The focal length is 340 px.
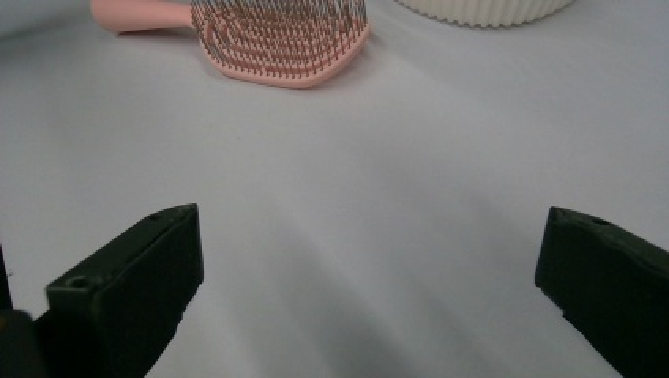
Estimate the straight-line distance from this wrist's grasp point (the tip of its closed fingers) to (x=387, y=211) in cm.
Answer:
4.8

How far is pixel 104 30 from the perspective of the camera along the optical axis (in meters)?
0.289

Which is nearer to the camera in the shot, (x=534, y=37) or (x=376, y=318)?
(x=376, y=318)

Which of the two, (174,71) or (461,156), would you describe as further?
(174,71)

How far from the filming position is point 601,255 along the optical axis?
7.0cm

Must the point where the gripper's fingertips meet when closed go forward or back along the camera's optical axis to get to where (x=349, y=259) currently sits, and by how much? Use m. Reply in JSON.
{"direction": "forward", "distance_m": 0.035}

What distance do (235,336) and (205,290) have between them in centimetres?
2.5

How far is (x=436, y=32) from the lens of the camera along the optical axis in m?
0.226

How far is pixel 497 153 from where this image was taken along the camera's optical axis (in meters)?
0.167

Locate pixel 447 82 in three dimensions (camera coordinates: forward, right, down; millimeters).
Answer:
(199, 66, -62)

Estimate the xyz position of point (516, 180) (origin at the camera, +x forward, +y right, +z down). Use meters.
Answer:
(0.157, 0.084, -0.004)

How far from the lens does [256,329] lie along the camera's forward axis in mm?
136

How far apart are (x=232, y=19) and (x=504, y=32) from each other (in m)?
0.180

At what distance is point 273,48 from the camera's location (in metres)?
0.220

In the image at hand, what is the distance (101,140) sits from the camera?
21.2 cm

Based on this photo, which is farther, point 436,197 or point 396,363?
point 436,197

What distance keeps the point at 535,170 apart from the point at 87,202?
0.230 meters

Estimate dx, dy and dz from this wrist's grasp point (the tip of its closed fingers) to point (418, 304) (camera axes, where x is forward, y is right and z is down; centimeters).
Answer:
(2.0, 2.4, 3.9)

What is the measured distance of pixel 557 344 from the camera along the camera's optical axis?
11.9 centimetres

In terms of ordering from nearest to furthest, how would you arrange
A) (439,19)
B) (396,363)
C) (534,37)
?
(396,363) < (534,37) < (439,19)

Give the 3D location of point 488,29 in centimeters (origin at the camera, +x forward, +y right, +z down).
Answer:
(22.1, 10.0, -10.4)

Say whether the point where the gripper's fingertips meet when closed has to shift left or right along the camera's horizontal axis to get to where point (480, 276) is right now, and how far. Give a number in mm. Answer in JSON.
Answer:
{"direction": "right", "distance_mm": 49}

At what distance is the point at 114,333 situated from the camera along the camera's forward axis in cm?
5.1

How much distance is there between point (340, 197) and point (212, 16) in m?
0.166

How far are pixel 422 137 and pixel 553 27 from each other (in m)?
0.123

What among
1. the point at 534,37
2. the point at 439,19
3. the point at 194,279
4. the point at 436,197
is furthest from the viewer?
the point at 439,19

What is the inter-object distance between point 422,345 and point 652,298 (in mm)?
77
